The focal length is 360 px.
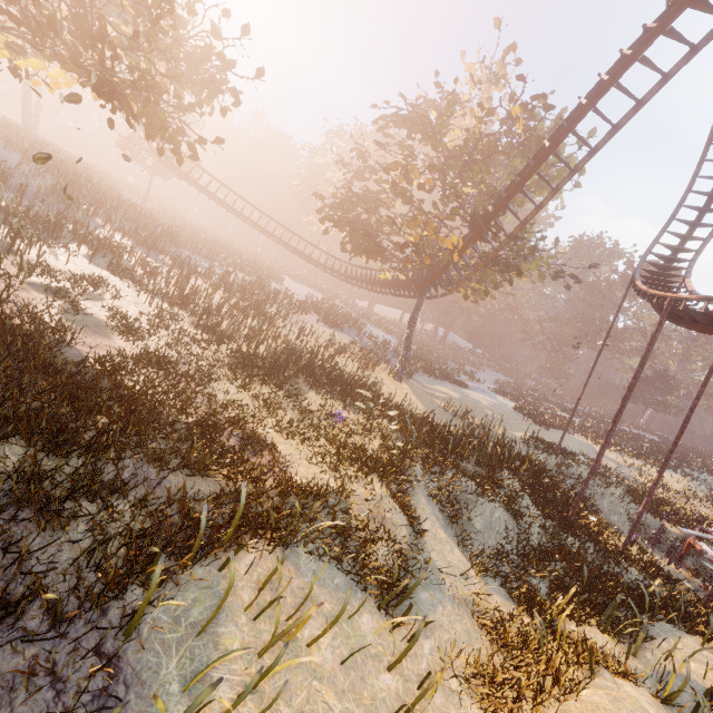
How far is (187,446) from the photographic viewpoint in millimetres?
7926

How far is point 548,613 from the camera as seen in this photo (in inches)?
363

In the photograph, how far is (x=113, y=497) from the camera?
569 cm

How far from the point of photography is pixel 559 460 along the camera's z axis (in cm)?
2073

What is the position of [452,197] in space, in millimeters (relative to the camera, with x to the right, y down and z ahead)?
(5579, -9192, 20641)

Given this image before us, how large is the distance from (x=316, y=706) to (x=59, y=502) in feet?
15.0

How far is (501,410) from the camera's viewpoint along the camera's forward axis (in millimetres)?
30688

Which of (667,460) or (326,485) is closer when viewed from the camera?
(326,485)

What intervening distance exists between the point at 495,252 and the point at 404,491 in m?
14.0

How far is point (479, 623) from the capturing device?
26.9ft

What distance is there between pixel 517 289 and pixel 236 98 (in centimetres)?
7218

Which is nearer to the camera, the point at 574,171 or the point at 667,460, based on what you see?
the point at 667,460

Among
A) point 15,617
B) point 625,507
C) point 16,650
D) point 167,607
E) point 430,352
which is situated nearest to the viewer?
point 16,650

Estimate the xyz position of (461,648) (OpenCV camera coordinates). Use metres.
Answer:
(2.18, 6.06, 7.38)

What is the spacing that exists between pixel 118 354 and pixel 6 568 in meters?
6.07

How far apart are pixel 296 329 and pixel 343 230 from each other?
285 inches

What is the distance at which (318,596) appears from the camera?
6.41m

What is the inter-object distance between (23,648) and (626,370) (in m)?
90.9

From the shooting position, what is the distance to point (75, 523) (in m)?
4.99

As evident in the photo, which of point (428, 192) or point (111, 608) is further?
point (428, 192)

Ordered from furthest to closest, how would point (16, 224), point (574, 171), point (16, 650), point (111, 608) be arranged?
point (574, 171), point (16, 224), point (111, 608), point (16, 650)

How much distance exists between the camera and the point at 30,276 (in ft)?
37.5

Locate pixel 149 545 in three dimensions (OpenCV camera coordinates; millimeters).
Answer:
(-2951, 2696, 5090)
